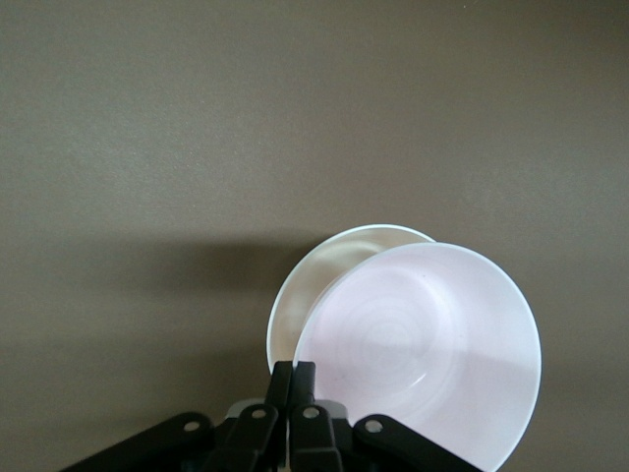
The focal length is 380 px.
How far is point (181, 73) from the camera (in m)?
0.20
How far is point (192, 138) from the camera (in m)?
0.20
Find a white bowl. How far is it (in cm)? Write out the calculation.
Position in the image: (314, 285)
Endpoints: (266, 333), (396, 225)
Span in pixels = sqrt((396 - 266)**2 + (333 - 225)**2) = 169 px
Real span ~ 10.2 cm
Depth = focal length * real span / span in pixels = 380 * 10.2 / 169 = 22.9 cm
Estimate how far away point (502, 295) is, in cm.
17.1
